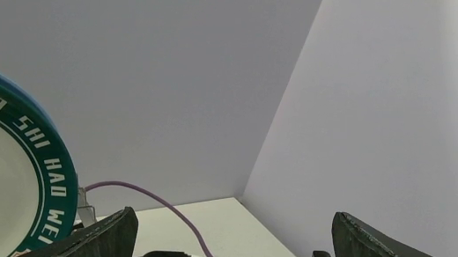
What is the remaining forward travel for the fingers to reach the plate at (22,182)? Tell me briefly.
90 mm in the pointing direction.
What lateral offset separates the plate at (22,182) from the gripper's fingertips? Tell me briefly.
Something like 179 mm to the left.
